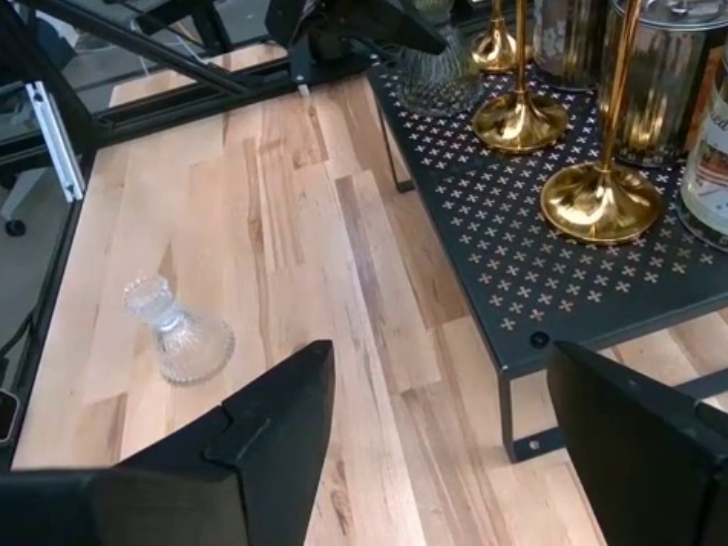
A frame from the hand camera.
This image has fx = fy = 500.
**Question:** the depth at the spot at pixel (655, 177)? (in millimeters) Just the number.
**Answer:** 290

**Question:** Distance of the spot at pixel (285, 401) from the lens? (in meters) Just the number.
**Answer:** 0.076

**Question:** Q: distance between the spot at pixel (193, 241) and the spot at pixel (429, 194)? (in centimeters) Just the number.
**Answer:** 33.2

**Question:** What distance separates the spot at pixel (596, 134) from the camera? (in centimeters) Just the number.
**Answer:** 32.7

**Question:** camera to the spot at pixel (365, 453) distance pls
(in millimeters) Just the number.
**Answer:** 366

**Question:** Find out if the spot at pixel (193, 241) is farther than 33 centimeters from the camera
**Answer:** Yes.

